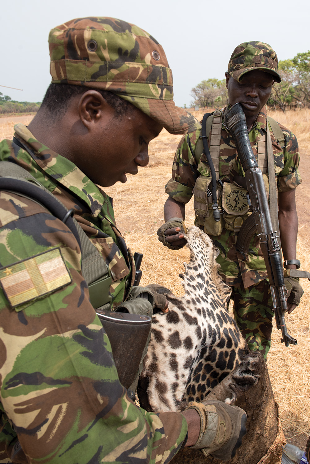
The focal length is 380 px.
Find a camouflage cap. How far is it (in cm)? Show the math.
Position in the image: (118, 67)
Edge pixels: (54, 28), (199, 124)
Size in the image = sqrt((199 - 54)^2 + (124 - 28)^2) = 174 px
Actual size: about 30.6 cm
Distance from the camera = focal length * actual size / size in the image = 380 * 30.6 / 174 = 66.8 cm
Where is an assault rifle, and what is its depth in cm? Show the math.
Position in the image: (259, 218)
Edge pixels: (235, 105), (287, 346)
Size in the image = sqrt((287 - 235)^2 + (346 - 105)^2) = 247 px
Actual size: about 76.2 cm
Distance from the camera = focal length * actual size / size in the image = 380 * 76.2 / 247 = 117.2 cm
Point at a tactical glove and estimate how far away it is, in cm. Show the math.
Position in the image: (220, 428)
Edge pixels: (212, 400), (228, 460)
Size in the image = sqrt((228 - 212)^2 + (460 - 400)^2) = 62 px
Actual size: about 11.9 cm
Distance from the camera = focal length * actual size / size in the image = 380 * 11.9 / 62 = 72.9 cm
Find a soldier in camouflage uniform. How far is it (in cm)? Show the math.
Position in the image: (185, 174)
Edge pixels: (241, 44), (250, 348)
Size in the image = sqrt((250 - 241)^2 + (348 - 44)^2) = 304 px
Actual size: about 103.2 cm
Distance from the camera = focal length * actual size / size in the image = 380 * 103.2 / 304 = 129.0 cm
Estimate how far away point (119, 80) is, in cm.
66.8
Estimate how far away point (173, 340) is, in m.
0.888
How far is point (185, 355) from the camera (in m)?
0.886
